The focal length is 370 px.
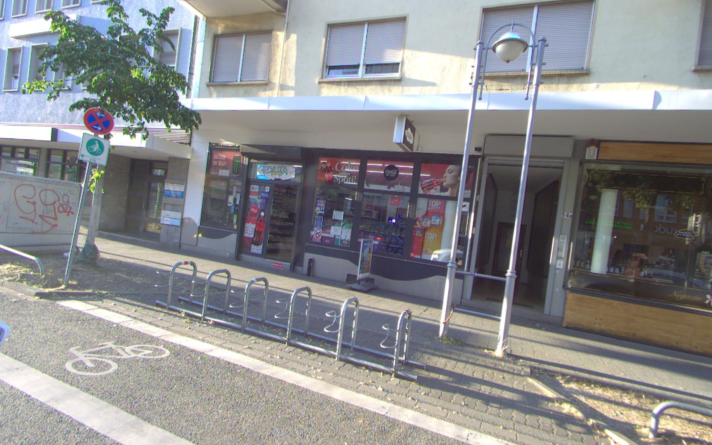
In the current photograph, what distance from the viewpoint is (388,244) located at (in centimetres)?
1024

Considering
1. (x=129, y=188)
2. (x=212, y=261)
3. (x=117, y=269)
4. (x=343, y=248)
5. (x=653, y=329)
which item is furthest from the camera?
(x=129, y=188)

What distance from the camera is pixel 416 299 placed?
329 inches

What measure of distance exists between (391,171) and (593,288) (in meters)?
4.86

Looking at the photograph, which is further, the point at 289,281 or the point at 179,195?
the point at 179,195

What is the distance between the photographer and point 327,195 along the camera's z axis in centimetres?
2014

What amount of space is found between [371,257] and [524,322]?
142 inches

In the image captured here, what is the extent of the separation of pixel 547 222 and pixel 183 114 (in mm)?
9343

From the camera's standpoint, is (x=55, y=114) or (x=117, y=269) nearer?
(x=117, y=269)

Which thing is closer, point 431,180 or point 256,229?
point 431,180

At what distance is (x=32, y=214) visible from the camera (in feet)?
26.8

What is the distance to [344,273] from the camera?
368 inches

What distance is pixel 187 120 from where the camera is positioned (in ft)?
24.7

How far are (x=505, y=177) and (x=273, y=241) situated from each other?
291 inches

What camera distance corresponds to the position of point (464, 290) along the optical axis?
26.9 feet

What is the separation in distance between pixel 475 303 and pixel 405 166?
3.42 meters

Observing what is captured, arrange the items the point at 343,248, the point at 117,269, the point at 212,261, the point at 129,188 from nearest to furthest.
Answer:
1. the point at 117,269
2. the point at 343,248
3. the point at 212,261
4. the point at 129,188

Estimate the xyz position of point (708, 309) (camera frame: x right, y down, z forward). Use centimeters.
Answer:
(622, 148, 647)

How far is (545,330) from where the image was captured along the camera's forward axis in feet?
22.6

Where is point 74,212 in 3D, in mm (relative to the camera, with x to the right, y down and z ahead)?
(-6738, -215, 8937)

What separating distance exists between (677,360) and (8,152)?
23525 millimetres

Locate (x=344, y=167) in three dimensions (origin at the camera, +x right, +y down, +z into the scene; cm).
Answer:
(-30, -135, 953)

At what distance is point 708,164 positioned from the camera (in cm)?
664
